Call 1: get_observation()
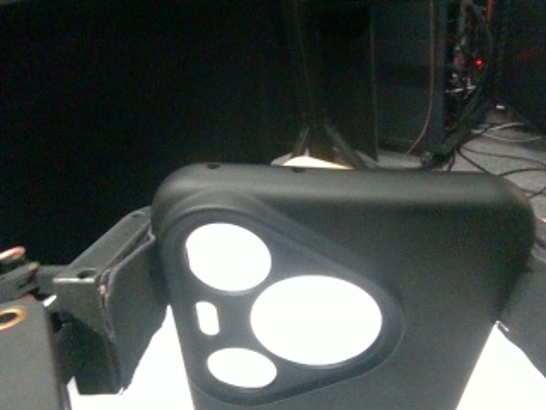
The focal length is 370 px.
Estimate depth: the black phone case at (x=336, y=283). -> Approx. 0.08 metres.
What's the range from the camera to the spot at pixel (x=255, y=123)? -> Approx. 1.49 metres.
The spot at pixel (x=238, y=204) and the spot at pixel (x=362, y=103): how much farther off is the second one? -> Approx. 1.39 metres.
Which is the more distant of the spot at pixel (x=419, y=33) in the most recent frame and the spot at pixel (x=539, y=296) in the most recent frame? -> The spot at pixel (x=419, y=33) in the most recent frame.
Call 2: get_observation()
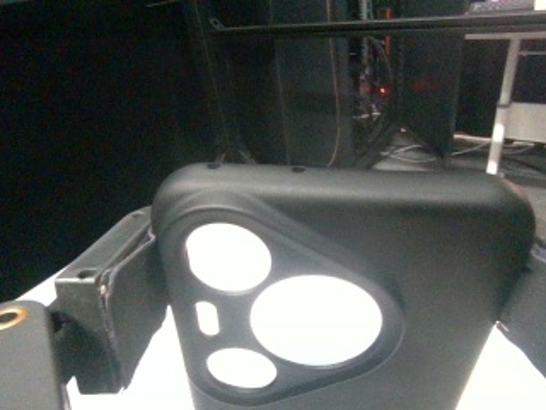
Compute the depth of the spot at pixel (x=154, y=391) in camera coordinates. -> Approx. 0.36 metres.
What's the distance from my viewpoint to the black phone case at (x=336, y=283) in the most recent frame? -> Approx. 0.08 metres.
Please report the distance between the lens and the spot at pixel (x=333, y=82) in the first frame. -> Approx. 1.50 metres.
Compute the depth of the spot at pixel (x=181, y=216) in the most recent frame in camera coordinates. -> Approx. 0.08 metres.
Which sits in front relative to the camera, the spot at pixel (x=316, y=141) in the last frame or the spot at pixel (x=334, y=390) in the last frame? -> The spot at pixel (x=334, y=390) in the last frame.
